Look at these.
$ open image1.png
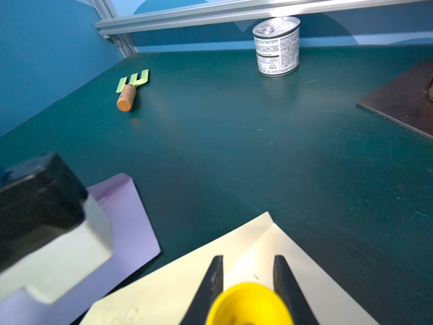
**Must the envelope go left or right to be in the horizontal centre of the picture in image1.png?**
right

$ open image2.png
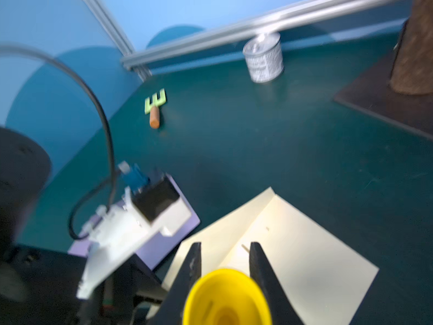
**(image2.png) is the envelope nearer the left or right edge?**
right

